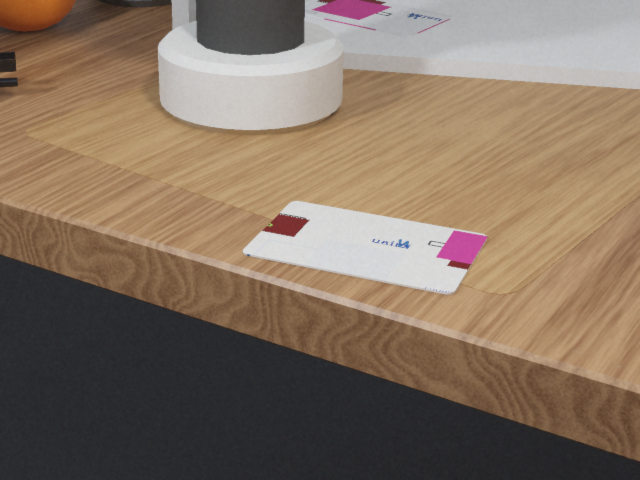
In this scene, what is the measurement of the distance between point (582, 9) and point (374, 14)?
134 millimetres

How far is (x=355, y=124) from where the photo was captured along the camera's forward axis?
1.997 ft

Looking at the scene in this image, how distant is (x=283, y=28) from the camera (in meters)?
0.59

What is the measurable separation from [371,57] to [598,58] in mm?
126

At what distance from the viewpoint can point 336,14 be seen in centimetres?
74.8

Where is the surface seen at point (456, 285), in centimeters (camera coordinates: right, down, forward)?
(5.1, 1.7, 45.7)

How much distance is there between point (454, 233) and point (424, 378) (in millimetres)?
78

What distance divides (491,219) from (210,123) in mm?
155

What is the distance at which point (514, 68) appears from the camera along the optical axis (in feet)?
2.20

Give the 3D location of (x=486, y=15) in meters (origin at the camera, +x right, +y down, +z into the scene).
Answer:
(0.103, -0.138, 0.755)

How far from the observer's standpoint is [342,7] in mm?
762

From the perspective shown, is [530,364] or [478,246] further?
[478,246]

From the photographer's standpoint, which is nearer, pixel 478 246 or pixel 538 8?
pixel 478 246

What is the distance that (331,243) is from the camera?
0.49 metres

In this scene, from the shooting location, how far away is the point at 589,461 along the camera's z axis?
1397mm

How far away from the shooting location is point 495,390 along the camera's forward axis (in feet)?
1.41

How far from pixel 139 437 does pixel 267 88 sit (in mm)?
914

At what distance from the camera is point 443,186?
0.54 meters

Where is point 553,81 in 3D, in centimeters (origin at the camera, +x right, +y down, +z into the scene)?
(12.8, -8.7, 67.0)

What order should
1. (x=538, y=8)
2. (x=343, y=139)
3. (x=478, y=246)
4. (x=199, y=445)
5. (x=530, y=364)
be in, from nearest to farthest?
1. (x=530, y=364)
2. (x=478, y=246)
3. (x=343, y=139)
4. (x=538, y=8)
5. (x=199, y=445)

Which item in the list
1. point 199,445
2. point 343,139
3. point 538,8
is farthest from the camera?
point 199,445
